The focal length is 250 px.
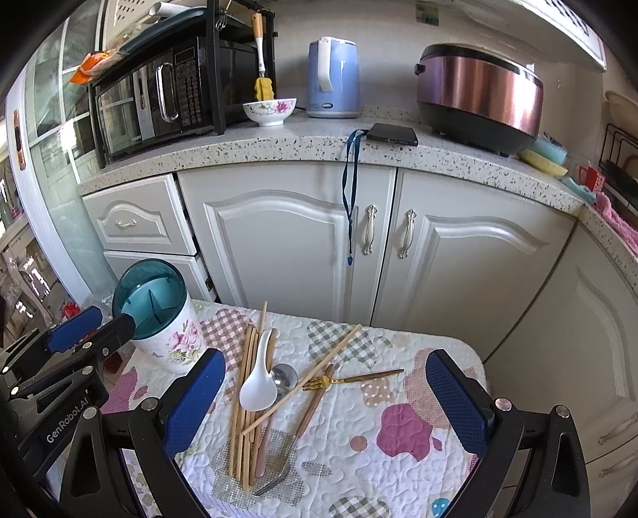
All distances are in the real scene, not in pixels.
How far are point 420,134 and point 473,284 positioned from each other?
350mm

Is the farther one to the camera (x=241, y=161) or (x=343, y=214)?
(x=343, y=214)

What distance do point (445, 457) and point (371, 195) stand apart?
420 mm

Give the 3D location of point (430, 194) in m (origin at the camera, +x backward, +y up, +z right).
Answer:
(-0.376, 0.153, 0.188)

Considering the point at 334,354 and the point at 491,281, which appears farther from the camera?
the point at 491,281

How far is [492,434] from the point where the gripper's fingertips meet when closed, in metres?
0.094

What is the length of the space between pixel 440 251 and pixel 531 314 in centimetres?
36.6

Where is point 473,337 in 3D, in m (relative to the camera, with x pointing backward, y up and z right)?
(-0.618, -0.162, 0.451)

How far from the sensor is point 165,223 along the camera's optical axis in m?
0.489

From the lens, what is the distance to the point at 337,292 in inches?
22.99

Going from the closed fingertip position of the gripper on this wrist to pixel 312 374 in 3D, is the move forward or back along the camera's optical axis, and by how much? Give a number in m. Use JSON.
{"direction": "forward", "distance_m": 0.190}

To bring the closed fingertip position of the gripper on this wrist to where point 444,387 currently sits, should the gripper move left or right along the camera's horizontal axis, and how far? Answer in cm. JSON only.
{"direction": "right", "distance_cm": 5.1}

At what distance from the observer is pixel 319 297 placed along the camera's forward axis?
1.983ft

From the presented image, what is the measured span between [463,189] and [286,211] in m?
0.331

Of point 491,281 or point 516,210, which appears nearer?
point 516,210

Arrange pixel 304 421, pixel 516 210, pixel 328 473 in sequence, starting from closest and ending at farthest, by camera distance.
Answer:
1. pixel 328 473
2. pixel 304 421
3. pixel 516 210

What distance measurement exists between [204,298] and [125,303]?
0.367 m

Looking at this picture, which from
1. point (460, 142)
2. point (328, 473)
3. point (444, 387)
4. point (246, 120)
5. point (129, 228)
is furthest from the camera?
point (246, 120)

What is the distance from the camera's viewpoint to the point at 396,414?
28.1cm

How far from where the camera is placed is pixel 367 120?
55.6 cm

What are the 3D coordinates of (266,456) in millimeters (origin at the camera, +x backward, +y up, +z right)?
(-241, -213, -67)

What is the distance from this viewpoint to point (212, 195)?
1.472 ft

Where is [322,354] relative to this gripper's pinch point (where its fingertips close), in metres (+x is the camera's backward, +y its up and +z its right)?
(-0.223, -0.070, 0.000)

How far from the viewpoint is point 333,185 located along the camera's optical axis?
15.79 inches

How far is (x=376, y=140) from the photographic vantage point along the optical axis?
12.09 inches

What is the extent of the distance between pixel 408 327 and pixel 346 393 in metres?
0.383

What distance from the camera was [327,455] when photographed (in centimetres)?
24.4
